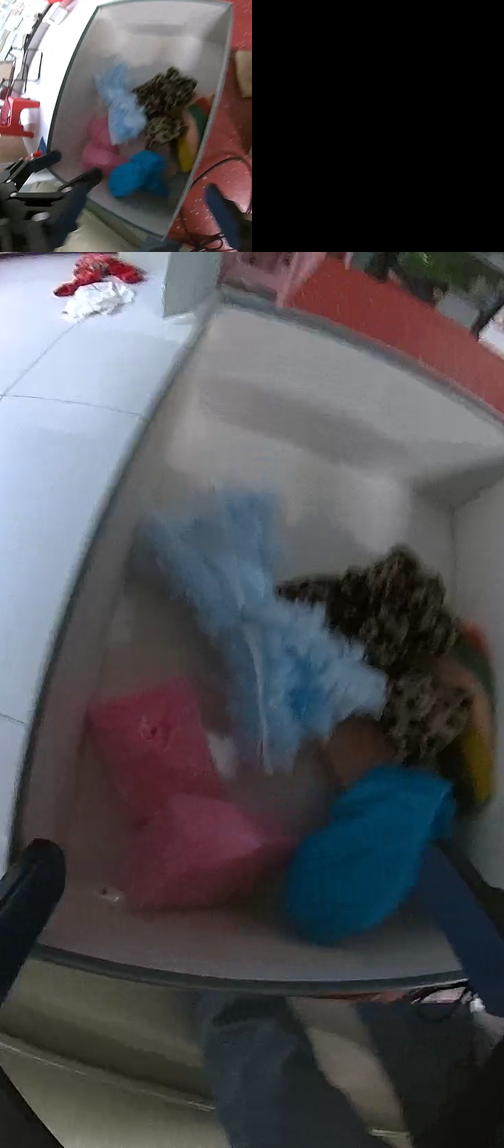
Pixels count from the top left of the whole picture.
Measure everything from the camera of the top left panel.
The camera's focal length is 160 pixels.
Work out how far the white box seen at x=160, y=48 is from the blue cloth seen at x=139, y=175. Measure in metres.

0.199 metres

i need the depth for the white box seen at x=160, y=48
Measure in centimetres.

23.0 centimetres

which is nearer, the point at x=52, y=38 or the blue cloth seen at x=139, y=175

the blue cloth seen at x=139, y=175

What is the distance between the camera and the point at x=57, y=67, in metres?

1.315 metres

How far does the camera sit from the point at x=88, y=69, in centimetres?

23.2 centimetres

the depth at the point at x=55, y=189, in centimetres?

52.3 centimetres

